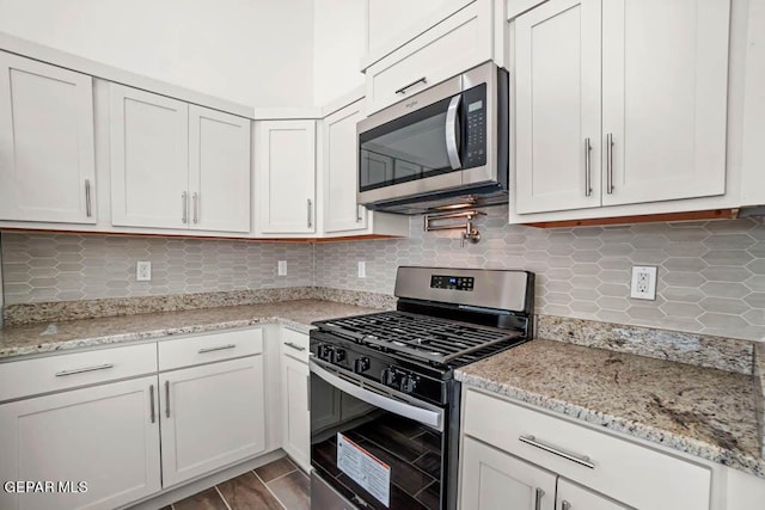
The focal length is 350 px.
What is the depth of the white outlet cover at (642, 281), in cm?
125.7
